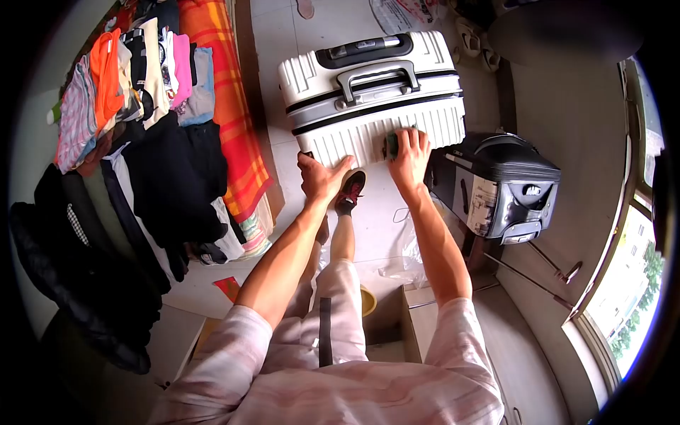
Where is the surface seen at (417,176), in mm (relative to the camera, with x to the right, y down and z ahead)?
(159, -58, 420)

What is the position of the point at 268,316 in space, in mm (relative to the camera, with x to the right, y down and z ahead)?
(-102, 163, 273)

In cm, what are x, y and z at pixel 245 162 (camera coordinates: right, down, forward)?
(-33.2, -15.0, 70.6)

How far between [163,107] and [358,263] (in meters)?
1.343

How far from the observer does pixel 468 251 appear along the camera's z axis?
1281mm

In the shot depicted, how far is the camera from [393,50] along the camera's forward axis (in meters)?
0.371

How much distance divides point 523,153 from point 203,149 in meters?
1.036

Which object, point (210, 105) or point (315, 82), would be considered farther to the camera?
point (210, 105)

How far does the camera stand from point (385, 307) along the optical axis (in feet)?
4.816

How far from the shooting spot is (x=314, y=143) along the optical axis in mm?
455

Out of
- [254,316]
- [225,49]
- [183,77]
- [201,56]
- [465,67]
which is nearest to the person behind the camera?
[254,316]

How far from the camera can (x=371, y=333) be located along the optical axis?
154.0 centimetres

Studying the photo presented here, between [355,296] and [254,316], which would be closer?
[254,316]

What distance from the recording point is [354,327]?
57.4 centimetres

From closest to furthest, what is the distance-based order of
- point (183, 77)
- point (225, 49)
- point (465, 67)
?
1. point (183, 77)
2. point (225, 49)
3. point (465, 67)

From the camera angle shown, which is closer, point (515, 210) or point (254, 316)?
point (254, 316)

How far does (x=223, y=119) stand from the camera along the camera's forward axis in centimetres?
58.9

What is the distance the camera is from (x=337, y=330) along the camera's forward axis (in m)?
0.534

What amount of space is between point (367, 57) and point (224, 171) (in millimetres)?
522

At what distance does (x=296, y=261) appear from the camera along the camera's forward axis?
1.122 feet

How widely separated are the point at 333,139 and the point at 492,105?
116.0cm

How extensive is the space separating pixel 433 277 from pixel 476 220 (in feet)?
1.036

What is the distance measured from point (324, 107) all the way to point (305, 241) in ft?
0.883
